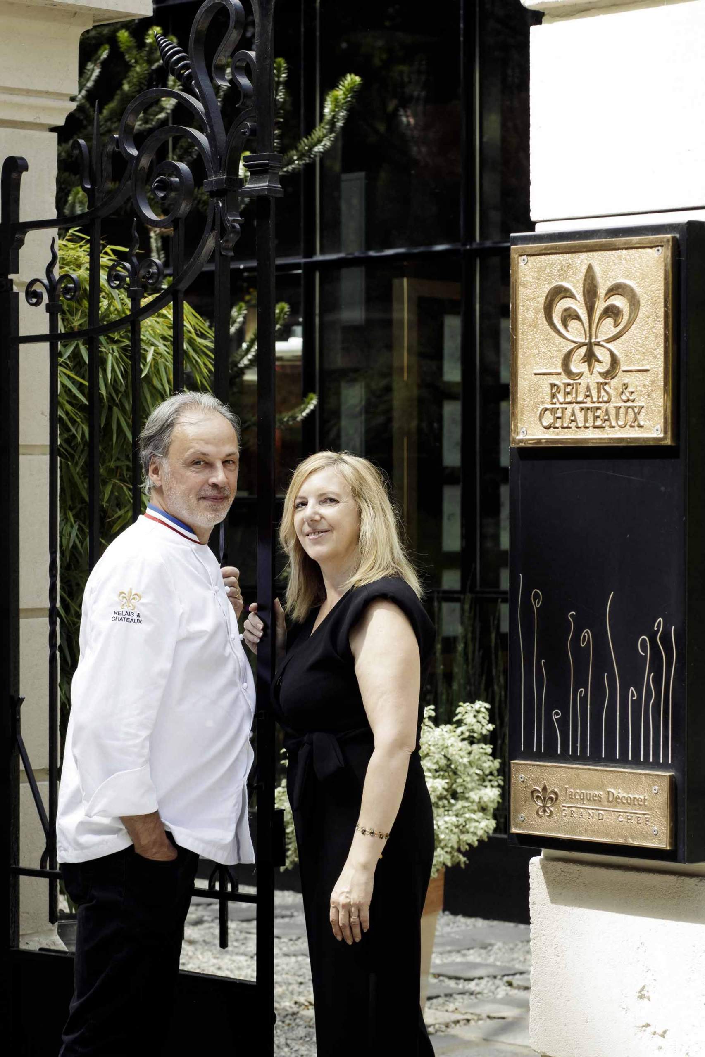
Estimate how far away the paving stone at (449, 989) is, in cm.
665.6
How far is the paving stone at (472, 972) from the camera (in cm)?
695.3
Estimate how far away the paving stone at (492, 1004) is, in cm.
636.7
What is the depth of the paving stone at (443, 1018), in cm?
622.7
